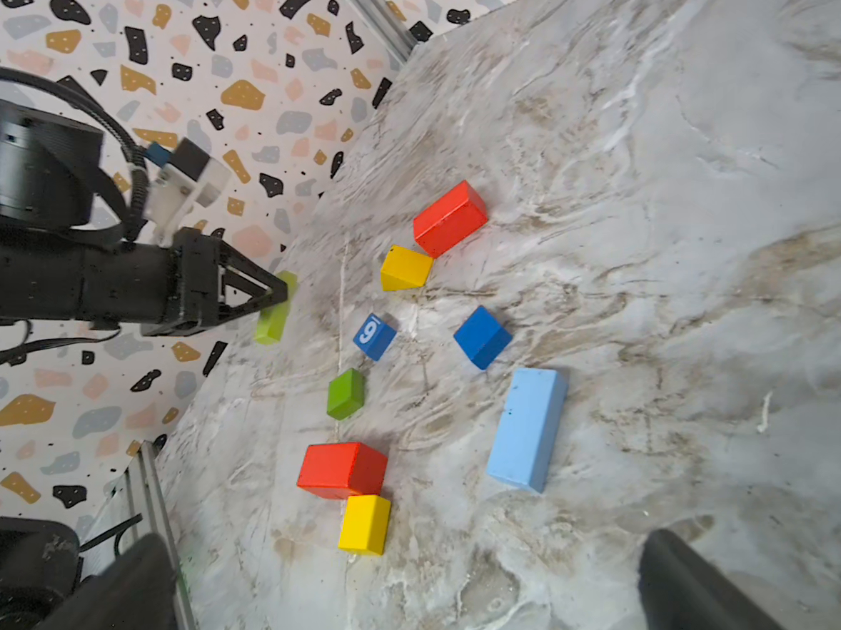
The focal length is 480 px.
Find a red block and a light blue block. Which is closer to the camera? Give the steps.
Red block: at (457, 213), depth ≈ 40.2 cm
Light blue block: at (519, 460), depth ≈ 25.4 cm
Compare the depths: 25.4 < 40.2
Closer: light blue block
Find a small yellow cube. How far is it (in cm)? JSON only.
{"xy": [367, 508], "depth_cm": 31.2}
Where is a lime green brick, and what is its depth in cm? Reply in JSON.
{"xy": [348, 386], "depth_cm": 39.9}
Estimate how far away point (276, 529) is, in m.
0.391
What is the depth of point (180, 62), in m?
0.678
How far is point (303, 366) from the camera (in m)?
0.501
